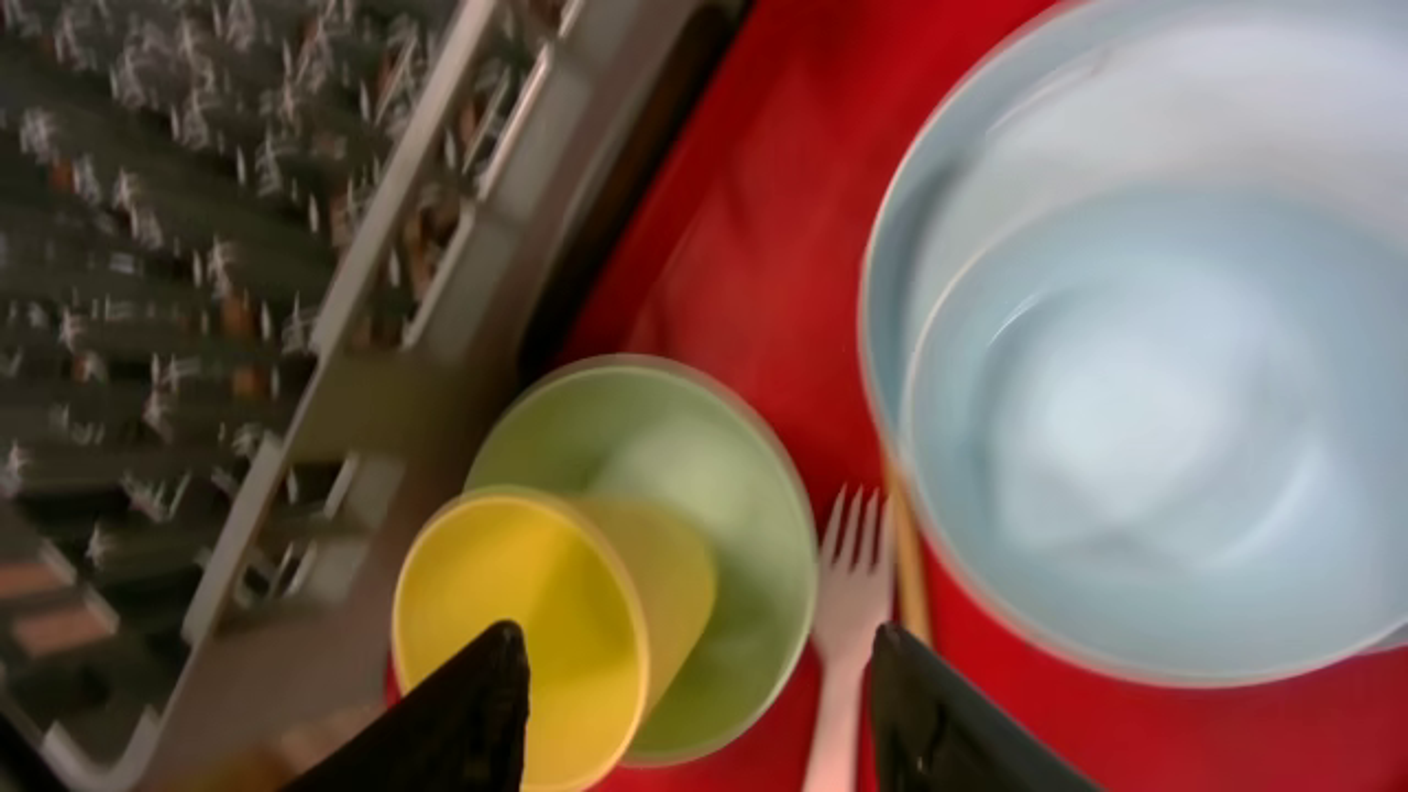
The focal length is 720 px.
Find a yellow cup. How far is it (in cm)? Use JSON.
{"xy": [632, 575], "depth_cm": 17.2}
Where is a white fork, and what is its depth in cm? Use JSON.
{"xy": [859, 573], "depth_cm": 23.1}
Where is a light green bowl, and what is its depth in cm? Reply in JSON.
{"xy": [628, 427], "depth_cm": 24.8}
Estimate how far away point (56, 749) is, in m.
0.224
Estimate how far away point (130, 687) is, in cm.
25.1
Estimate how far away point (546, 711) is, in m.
0.194
